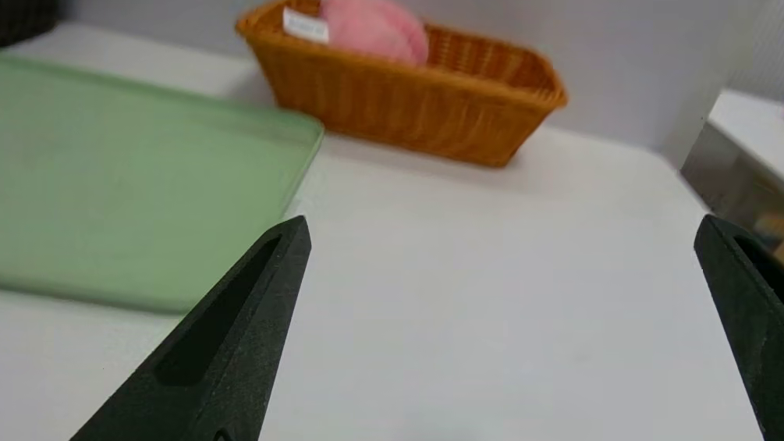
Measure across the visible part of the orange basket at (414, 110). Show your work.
Actual size ~ 25.5 cm
Edge pixels: (250, 48), (547, 116)
Size in pixels = sqrt((547 - 250)**2 + (116 - 48)**2) = 305 px
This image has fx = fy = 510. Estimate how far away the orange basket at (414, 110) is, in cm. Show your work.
Distance from the camera = focal length * actual size / size in pixels = 510 * 25.5 / 305 = 42.6 cm
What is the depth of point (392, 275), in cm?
32.2
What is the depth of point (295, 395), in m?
0.235
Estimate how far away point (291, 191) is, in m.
0.371
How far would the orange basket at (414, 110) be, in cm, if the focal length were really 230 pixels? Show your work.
Distance from the camera = focal length * actual size / size in pixels = 230 * 25.5 / 305 = 19.2 cm
